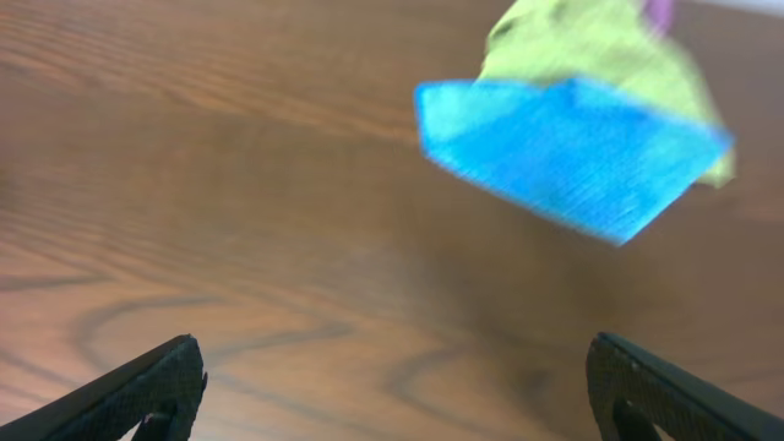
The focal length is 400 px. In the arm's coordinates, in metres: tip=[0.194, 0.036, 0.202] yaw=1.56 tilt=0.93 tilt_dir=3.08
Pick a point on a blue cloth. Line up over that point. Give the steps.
Blue cloth: pixel (572, 151)
Spot straight below the gripper: (368, 409)
Gap right in the picture ≈ 0.180 m
Gap up in the picture ≈ 0.215 m
Picture right, in the arm's axes = (cos(yaw), sin(yaw)) = (cos(1.56), sin(1.56)) = (0.011, 1.000)
Picture up, in the arm's axes = (-sin(yaw), cos(yaw)) = (-1.000, 0.011)
Move = gap right · picture right + gap up · picture up = 0.180 · (0.011, 1.000) + 0.215 · (-1.000, 0.011) = (-0.213, 0.182) m
Target = tip + move = (0.194, 0.036) + (-0.213, 0.182) = (-0.019, 0.218) m
Distance to move = √((-0.213)² + 0.182²) = 0.280 m
Lined up already (within 0.02 m)? 0.280 ≥ 0.02, so no
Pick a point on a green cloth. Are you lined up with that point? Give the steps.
Green cloth: pixel (559, 38)
Spot straight below the gripper: (368, 409)
Gap right in the picture ≈ 0.173 m
Gap up in the picture ≈ 0.323 m
Picture right, in the arm's axes = (cos(yaw), sin(yaw)) = (cos(1.56), sin(1.56)) = (0.011, 1.000)
Picture up, in the arm's axes = (-sin(yaw), cos(yaw)) = (-1.000, 0.011)
Move = gap right · picture right + gap up · picture up = 0.173 · (0.011, 1.000) + 0.323 · (-1.000, 0.011) = (-0.321, 0.177) m
Target = tip + move = (0.194, 0.036) + (-0.321, 0.177) = (-0.127, 0.213) m
Distance to move = √((-0.321)² + 0.177²) = 0.367 m
Lined up (within 0.02 m)? 0.367 ≥ 0.02, so no
